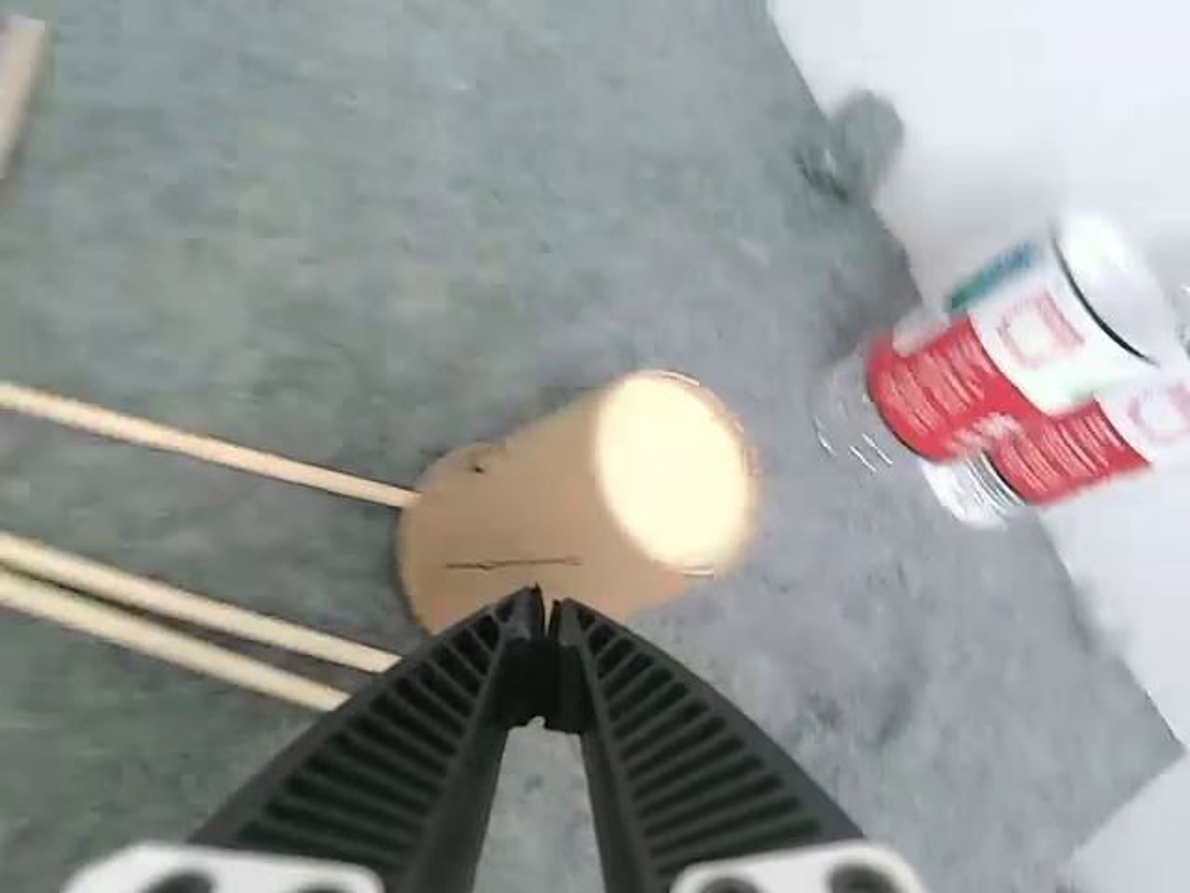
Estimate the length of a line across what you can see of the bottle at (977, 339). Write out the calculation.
True size: about 5.9 cm
Edge pixels: (952, 293), (1026, 425)
Apparent size = sqrt((1026 - 952)^2 + (425 - 293)^2) = 151 px
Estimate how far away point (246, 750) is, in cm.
20.9
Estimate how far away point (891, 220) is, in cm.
48.4
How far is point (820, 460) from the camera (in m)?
0.35
